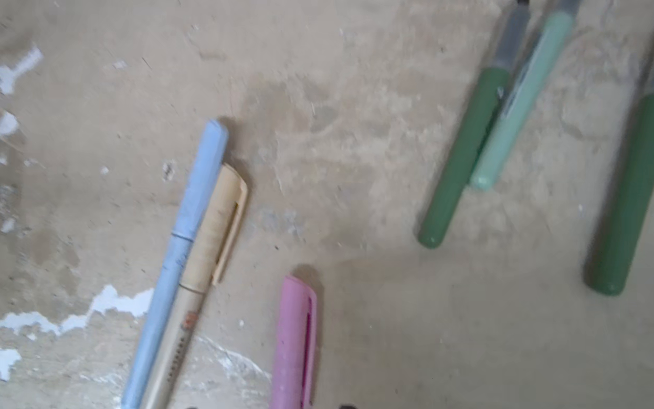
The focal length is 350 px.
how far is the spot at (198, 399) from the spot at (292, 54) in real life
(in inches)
6.7 in
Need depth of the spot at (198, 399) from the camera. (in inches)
6.1 in
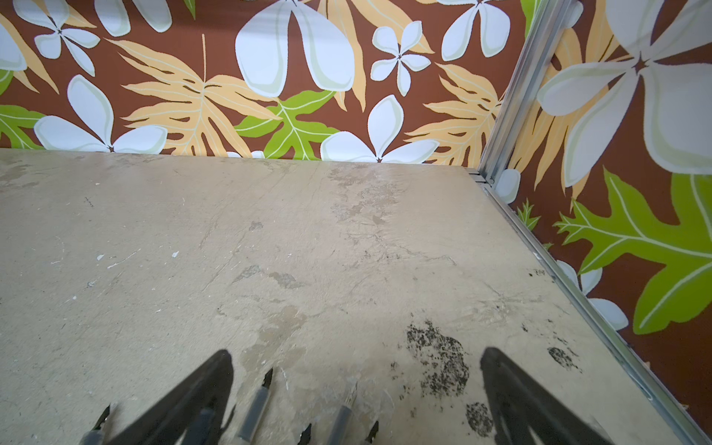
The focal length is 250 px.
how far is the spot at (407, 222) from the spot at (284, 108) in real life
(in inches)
11.3 in
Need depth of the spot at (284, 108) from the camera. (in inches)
17.2 in
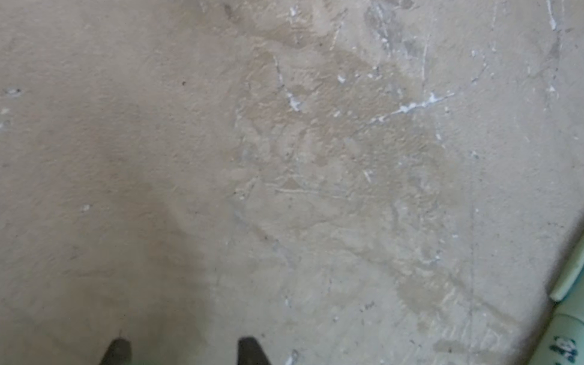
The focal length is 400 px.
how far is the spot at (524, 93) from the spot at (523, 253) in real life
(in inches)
2.6 in
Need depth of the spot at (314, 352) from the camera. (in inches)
5.2 in
